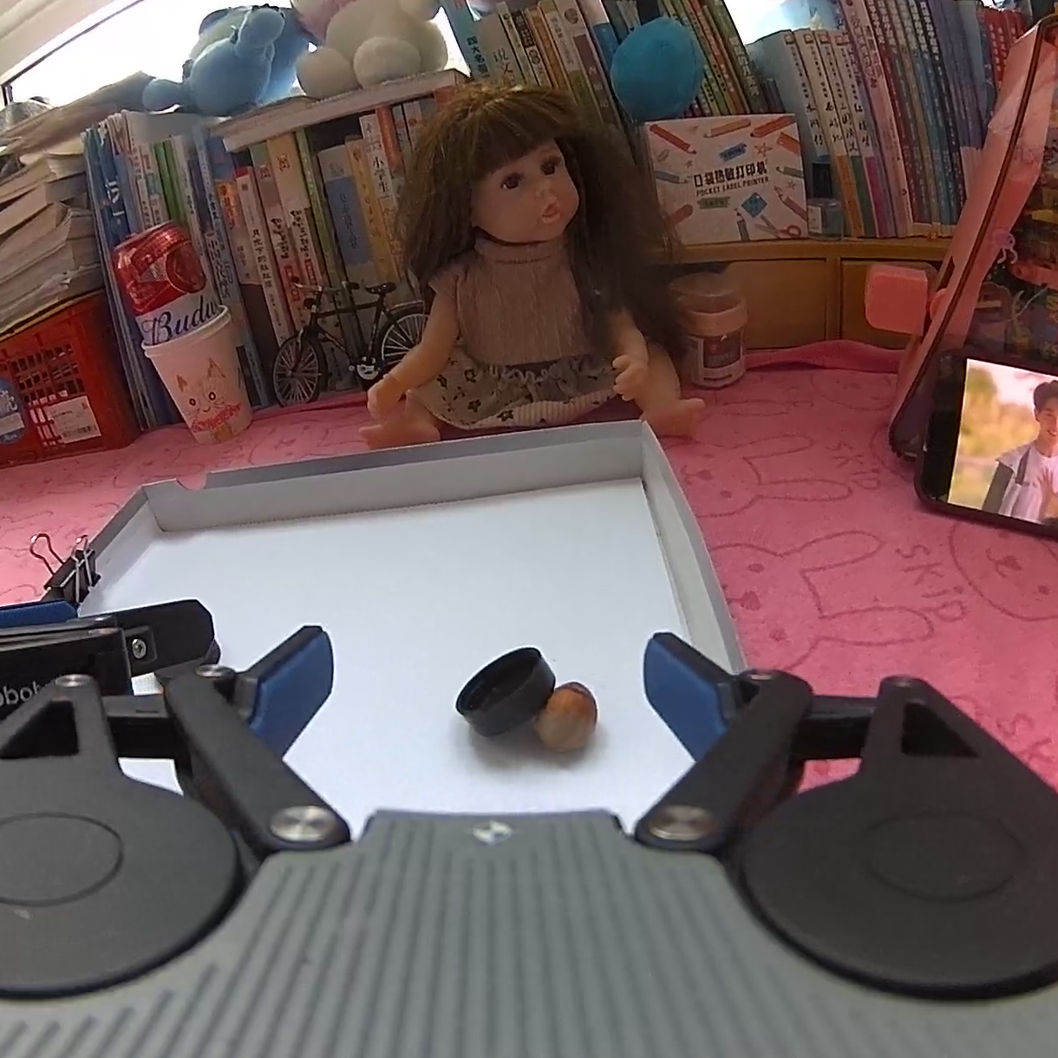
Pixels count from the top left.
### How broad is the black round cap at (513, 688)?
1.2 inches.

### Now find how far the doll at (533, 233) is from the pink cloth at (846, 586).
10.5 inches.

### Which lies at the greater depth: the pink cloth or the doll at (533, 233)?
The doll.

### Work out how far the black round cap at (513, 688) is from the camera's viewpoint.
8.1 inches.

